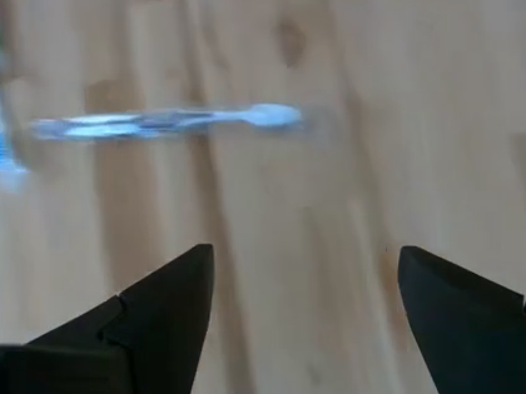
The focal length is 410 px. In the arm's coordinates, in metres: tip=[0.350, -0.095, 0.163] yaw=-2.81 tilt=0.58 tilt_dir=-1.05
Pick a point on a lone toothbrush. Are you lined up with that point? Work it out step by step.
Lone toothbrush: at (167, 120)
Where the gripper would land: (315, 281)
Offset right in the picture ~ -0.096 m
Offset up in the picture ~ 0.108 m
Picture right, in the arm's axes = (cos(yaw), sin(yaw)) = (cos(-2.81), sin(-2.81)) = (-0.946, -0.326)
Picture up, in the arm's axes = (-sin(yaw), cos(yaw)) = (0.326, -0.946)
Move = offset right * picture right + offset up * picture up = -0.096 * (-0.946, -0.326) + 0.108 * (0.326, -0.946) = (0.126, -0.071) m
Target = tip + move = (0.350, -0.095) + (0.126, -0.071) = (0.476, -0.166) m
Distance to move = sqrt(0.126**2 + (-0.071)**2) = 0.145 m
Lined up (within 0.02 m)? 0.145 >= 0.02, so no
